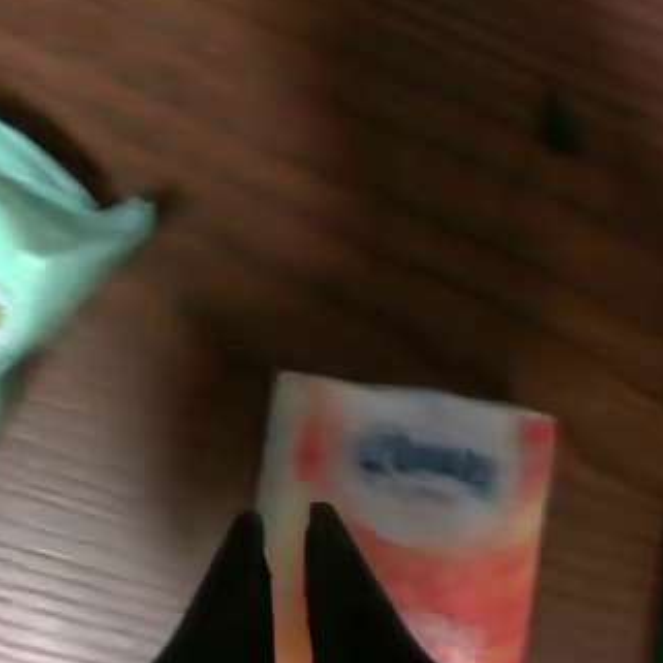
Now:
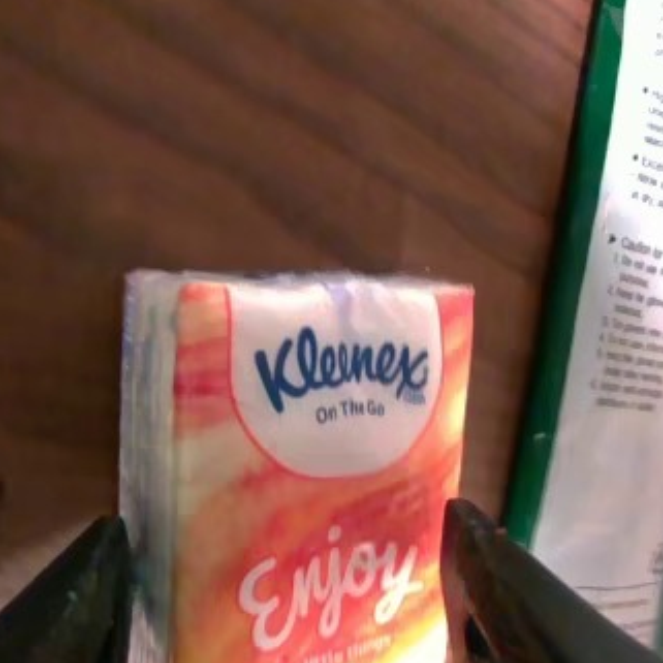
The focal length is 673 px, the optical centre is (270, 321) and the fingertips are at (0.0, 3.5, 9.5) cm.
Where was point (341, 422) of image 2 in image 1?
[420, 505]
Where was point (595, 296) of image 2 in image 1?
out of view
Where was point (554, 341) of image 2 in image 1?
out of view
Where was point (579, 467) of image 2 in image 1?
out of view
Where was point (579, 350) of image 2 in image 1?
out of view
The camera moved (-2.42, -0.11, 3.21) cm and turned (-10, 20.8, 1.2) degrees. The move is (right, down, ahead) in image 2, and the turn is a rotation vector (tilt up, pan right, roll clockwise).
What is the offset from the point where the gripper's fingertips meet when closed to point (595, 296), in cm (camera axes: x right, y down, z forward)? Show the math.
In image 1: out of view, so can't triangulate
Depth by eye ≈ 14.8 cm
Right of the camera = (x - centre x) × depth / focal length = (595 - 270) × 14.8 / 673 = 7.1 cm
Down from the camera = (y - centre y) × depth / focal length = (296 - 321) × 14.8 / 673 = -0.5 cm
Offset = (right, down, depth) - fingertips = (7.1, -0.5, 14.8) - (0.0, 3.5, 9.5) = (7.1, -4.0, 5.3) cm
Is that point where the fingertips would close? no
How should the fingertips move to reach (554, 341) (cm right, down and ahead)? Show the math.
In image 1: out of view, so can't triangulate
Depth by eye ≈ 14.7 cm
Right of the camera = (x - centre x) × depth / focal length = (554 - 270) × 14.7 / 673 = 6.2 cm
Down from the camera = (y - centre y) × depth / focal length = (341 - 321) × 14.7 / 673 = 0.4 cm
Offset = (right, down, depth) - fingertips = (6.2, 0.4, 14.7) - (0.0, 3.5, 9.5) = (6.2, -3.1, 5.2) cm
Is that point where the fingertips would close? no
